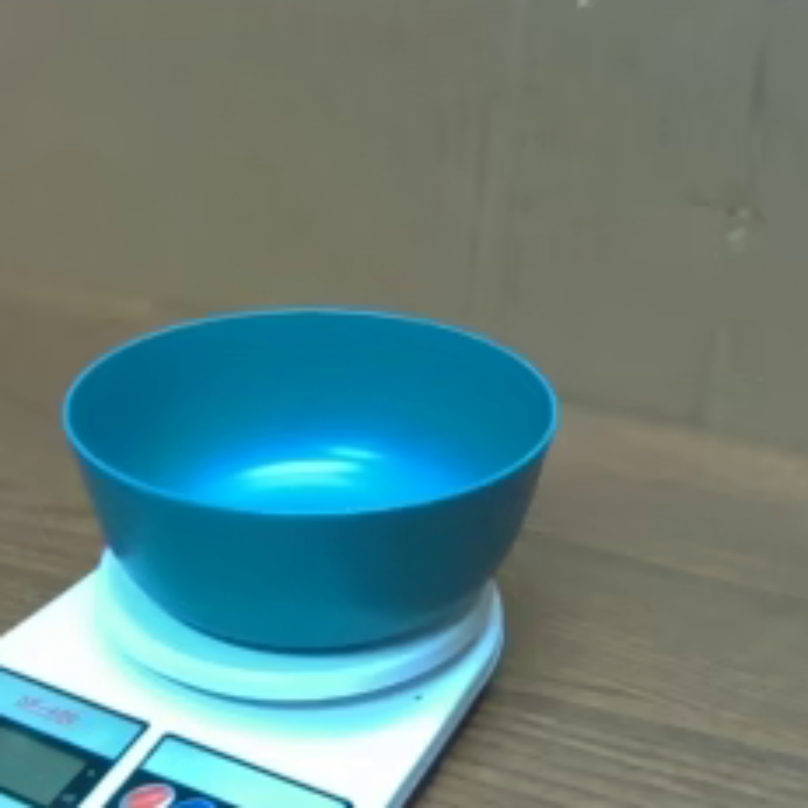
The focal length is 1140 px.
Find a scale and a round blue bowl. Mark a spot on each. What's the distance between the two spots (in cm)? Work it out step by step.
Scale: at (155, 774), depth ~ 33.8 cm
Round blue bowl: at (309, 442), depth ~ 46.9 cm
Difference in the image plane ~ 10.4 cm
Depth difference = 46.9 - 33.8 = 13.1 cm
Total distance = sqrt(difference in the image plane**2 + depth difference**2) = sqrt(10.4**2 + 13.1**2) = 16.7 cm
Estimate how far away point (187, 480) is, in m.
0.445
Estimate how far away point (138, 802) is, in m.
0.329
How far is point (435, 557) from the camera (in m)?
0.344
